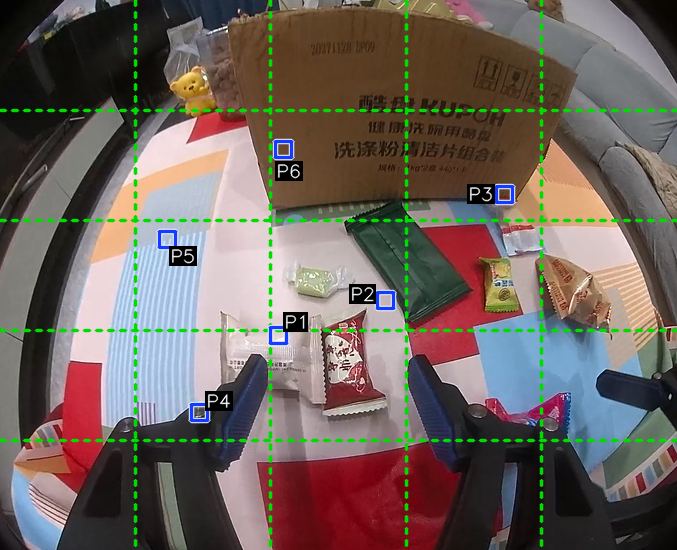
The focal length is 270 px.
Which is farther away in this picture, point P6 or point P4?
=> Point P6
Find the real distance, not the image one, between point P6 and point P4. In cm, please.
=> Approx. 15.6 cm
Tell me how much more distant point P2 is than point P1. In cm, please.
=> Approx. 3.3 cm
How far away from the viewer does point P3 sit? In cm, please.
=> Approx. 20.9 cm
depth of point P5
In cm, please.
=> Approx. 21.3 cm
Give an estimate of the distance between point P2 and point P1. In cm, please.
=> Approx. 7.6 cm
